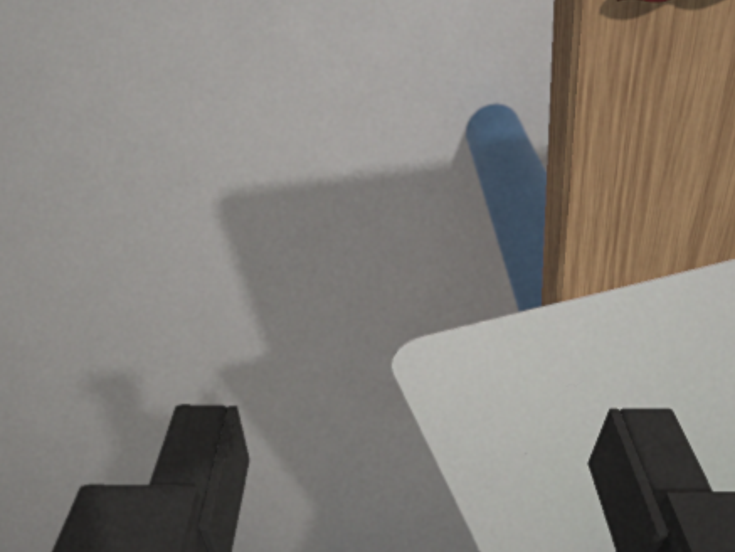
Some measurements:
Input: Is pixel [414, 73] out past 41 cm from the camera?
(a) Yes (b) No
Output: a
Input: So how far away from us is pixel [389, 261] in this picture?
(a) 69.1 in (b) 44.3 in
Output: b
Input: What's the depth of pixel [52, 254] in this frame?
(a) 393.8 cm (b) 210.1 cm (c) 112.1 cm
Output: c
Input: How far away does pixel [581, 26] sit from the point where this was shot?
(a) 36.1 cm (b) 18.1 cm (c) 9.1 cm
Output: b
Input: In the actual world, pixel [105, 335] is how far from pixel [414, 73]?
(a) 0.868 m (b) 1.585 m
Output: a
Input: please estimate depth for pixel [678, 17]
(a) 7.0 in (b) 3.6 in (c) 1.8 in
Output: a
